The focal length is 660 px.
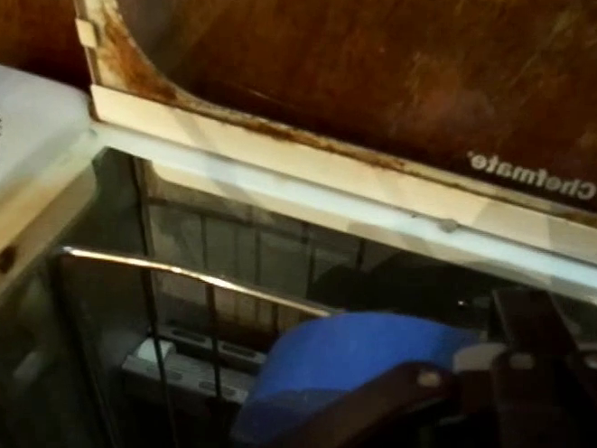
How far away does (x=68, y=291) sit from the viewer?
0.218m

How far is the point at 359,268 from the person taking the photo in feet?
0.789

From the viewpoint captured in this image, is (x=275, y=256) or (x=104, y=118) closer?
(x=104, y=118)

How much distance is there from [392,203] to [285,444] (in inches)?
4.57

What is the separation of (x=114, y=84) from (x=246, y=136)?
0.044 meters

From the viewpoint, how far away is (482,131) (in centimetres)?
21.2

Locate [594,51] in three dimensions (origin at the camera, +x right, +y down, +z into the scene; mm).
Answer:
(85, -50, 183)

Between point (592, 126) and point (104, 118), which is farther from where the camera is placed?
point (104, 118)

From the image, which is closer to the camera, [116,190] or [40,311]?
[40,311]

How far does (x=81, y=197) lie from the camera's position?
219 mm

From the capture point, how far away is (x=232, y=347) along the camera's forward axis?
0.270m

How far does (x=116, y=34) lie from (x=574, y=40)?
5.20 inches

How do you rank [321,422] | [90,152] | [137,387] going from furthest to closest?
1. [137,387]
2. [90,152]
3. [321,422]

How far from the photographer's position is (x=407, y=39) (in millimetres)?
201

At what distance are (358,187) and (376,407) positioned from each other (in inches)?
4.21

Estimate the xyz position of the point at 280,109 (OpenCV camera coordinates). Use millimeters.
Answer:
(-6, -39, 235)

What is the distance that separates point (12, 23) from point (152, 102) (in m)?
0.073

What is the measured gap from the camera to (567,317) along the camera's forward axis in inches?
8.41

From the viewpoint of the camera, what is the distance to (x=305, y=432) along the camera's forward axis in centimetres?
10.4

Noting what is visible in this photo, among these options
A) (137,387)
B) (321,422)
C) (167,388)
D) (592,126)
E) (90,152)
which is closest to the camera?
(321,422)

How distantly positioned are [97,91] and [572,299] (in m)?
0.164

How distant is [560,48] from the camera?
186 millimetres

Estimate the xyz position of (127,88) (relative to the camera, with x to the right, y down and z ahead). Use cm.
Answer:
(-5.2, -4.2, 21.9)
